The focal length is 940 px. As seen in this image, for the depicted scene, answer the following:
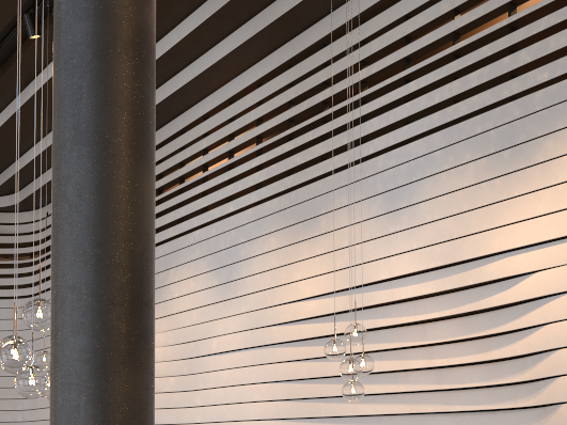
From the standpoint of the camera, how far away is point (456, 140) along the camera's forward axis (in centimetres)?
713

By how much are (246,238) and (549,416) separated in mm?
4198

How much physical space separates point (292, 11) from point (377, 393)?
350 cm

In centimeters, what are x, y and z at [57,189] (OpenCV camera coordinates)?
(-82, -7, 359)

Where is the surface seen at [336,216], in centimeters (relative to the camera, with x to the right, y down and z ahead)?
(47, 3, 833)

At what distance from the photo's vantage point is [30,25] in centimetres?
1028

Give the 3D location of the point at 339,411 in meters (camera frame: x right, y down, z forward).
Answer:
(0.49, 1.77, 8.30)

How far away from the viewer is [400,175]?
301 inches

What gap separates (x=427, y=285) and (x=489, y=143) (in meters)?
1.19

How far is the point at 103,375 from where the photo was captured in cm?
336

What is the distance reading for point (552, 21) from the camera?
648 centimetres

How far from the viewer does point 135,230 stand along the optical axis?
139 inches

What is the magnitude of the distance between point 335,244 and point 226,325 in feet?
6.59

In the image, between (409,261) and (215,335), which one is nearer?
(409,261)

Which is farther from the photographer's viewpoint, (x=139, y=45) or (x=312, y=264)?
(x=312, y=264)

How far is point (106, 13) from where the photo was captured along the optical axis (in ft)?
12.1

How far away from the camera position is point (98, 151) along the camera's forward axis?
3.55m

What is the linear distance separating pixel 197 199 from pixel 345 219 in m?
3.10

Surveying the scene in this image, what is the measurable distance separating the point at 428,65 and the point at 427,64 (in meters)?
0.02

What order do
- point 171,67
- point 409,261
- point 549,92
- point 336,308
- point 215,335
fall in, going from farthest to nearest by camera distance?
point 171,67 > point 215,335 > point 336,308 > point 409,261 > point 549,92

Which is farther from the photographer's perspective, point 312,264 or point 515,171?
point 312,264

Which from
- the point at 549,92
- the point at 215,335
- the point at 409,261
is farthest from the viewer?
the point at 215,335

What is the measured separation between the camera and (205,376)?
1002cm
